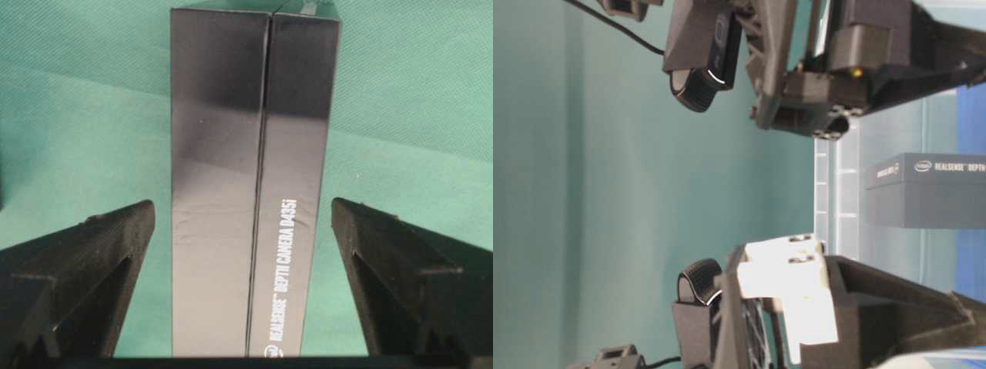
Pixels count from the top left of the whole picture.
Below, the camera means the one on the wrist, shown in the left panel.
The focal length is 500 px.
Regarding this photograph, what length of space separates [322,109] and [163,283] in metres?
0.177

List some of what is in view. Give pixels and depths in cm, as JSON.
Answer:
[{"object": "green worktop", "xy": [416, 92], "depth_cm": 23.8}, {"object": "black box", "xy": [250, 185], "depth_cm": 17.0}]

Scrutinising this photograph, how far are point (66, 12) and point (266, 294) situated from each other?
16.7 centimetres

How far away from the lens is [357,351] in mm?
300

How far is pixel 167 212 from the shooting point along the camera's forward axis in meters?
0.279

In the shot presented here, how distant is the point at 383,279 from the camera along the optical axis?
0.384ft

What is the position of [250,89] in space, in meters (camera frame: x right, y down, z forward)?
(0.002, -0.033, 0.158)

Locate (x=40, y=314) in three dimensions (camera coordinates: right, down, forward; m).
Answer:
(-0.035, 0.021, 0.086)

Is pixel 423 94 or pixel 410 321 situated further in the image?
pixel 423 94

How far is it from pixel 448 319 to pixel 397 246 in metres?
0.029

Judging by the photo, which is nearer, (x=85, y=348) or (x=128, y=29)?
(x=85, y=348)

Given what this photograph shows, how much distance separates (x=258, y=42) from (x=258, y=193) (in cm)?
5.0

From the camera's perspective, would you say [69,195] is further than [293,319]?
Yes

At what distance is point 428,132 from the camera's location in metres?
0.245

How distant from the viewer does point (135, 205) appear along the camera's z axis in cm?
15.6

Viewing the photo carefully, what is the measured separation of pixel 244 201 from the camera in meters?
0.173

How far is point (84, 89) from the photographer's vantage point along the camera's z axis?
25.6cm

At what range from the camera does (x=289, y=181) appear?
0.168 meters
